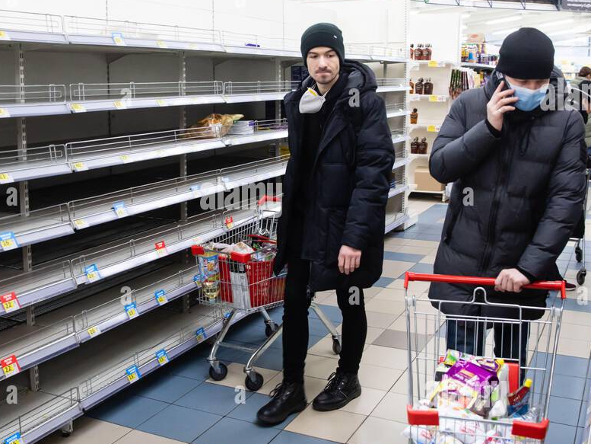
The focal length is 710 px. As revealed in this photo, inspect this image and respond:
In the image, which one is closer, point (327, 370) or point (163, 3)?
point (327, 370)

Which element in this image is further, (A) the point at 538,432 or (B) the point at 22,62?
(B) the point at 22,62

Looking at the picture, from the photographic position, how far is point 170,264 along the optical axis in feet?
15.8

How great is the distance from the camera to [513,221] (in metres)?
2.66

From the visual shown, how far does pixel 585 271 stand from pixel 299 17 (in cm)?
389

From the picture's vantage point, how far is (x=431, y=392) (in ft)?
7.75

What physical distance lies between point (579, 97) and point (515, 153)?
4.26m

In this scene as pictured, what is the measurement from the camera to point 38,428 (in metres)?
3.14

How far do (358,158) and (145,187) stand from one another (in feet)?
5.06

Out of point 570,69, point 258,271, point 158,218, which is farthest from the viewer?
point 570,69

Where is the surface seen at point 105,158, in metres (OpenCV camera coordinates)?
(-0.97, -0.32, 3.58)

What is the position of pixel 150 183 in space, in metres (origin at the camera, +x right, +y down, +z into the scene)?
(-0.92, -0.25, 4.45)

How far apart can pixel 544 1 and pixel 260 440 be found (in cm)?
1381

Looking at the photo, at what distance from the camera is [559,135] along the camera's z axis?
8.61 ft

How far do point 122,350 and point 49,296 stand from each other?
2.89ft

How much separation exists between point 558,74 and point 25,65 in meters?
3.03

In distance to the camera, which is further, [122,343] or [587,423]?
[122,343]

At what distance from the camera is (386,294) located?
235 inches

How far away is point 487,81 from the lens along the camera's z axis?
2714 millimetres

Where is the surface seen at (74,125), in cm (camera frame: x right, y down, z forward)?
(-146, -64, 460)

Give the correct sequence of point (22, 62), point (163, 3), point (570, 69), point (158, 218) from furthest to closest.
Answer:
point (570, 69) → point (163, 3) → point (158, 218) → point (22, 62)

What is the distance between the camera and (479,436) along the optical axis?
2.15 m

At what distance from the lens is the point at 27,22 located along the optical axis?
4.64 m
